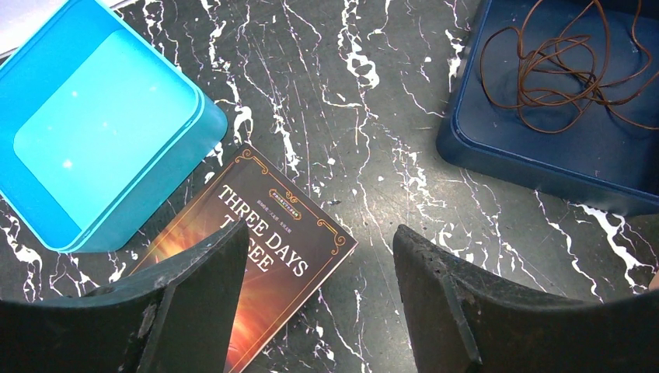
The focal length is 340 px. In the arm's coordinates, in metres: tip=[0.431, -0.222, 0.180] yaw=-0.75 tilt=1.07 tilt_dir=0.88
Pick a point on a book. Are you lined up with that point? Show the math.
Book: at (301, 245)
Where the gripper would land, going straight down: (337, 241)
Offset right in the image ≈ -0.032 m
Offset up in the image ≈ -0.002 m
Image right, in the arm's axes = (cos(yaw), sin(yaw)) = (cos(-0.75), sin(-0.75)) = (0.732, -0.682)
Image up, in the arm's axes = (-sin(yaw), cos(yaw)) = (0.682, 0.732)
Move = offset right × image right + offset up × image up = -0.032 × (0.732, -0.682) + (-0.002) × (0.682, 0.732) = (-0.025, 0.020) m
Target = tip + move = (0.431, -0.222) + (-0.025, 0.020) = (0.406, -0.202) m
Length of the move = √((-0.025)² + 0.020²) = 0.032 m
Lined up (within 0.02 m)? 0.032 ≥ 0.02, so no
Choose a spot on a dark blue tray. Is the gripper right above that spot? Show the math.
Dark blue tray: at (589, 165)
Where the gripper would land, going straight down: (337, 241)
Offset right in the image ≈ 0.220 m
Offset up in the image ≈ 0.066 m
Image right, in the arm's axes = (cos(yaw), sin(yaw)) = (cos(-0.75), sin(-0.75)) = (0.732, -0.682)
Image up, in the arm's axes = (-sin(yaw), cos(yaw)) = (0.682, 0.732)
Move = offset right × image right + offset up × image up = 0.220 × (0.732, -0.682) + 0.066 × (0.682, 0.732) = (0.206, -0.102) m
Target = tip + move = (0.431, -0.222) + (0.206, -0.102) = (0.637, -0.324) m
Length of the move = √(0.206² + (-0.102)²) = 0.230 m
Lined up (within 0.02 m)? 0.230 ≥ 0.02, so no
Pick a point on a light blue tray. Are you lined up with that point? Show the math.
Light blue tray: at (113, 126)
Where the gripper would land, going straight down: (337, 241)
Offset right in the image ≈ -0.236 m
Offset up in the image ≈ 0.121 m
Image right, in the arm's axes = (cos(yaw), sin(yaw)) = (cos(-0.75), sin(-0.75)) = (0.732, -0.682)
Image up, in the arm's axes = (-sin(yaw), cos(yaw)) = (0.682, 0.732)
Move = offset right × image right + offset up × image up = -0.236 × (0.732, -0.682) + 0.121 × (0.682, 0.732) = (-0.090, 0.250) m
Target = tip + move = (0.431, -0.222) + (-0.090, 0.250) = (0.341, 0.028) m
Length of the move = √((-0.090)² + 0.250²) = 0.266 m
Lined up (within 0.02 m)? 0.266 ≥ 0.02, so no
